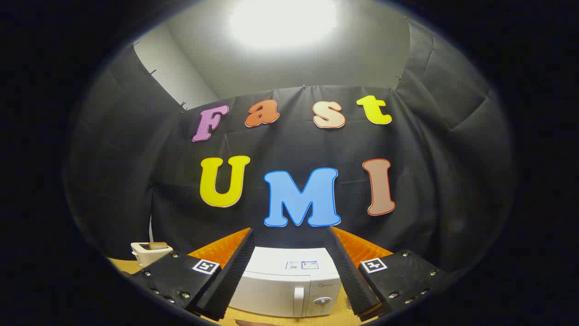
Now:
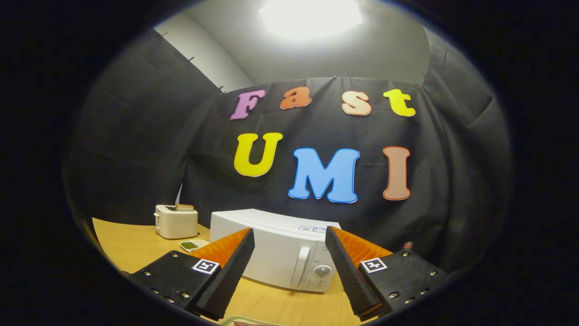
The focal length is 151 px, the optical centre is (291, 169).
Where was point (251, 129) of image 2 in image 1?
[215, 153]
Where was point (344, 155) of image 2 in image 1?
[321, 175]
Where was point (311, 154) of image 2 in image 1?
[284, 177]
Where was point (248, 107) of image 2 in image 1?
[211, 126]
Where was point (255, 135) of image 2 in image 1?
[219, 160]
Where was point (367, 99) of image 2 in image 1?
[339, 110]
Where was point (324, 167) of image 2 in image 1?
[300, 190]
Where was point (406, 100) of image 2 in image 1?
[381, 107]
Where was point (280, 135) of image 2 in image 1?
[247, 159]
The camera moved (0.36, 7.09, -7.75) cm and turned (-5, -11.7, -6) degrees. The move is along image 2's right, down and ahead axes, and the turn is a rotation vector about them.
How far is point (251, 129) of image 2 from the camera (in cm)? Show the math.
In image 1: (215, 153)
Lens distortion: too large to triangulate
Depth by eye ≈ 91.8 cm
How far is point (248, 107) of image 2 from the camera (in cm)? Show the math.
In image 1: (211, 126)
Lens distortion: too large to triangulate
Depth by eye ≈ 98.9 cm
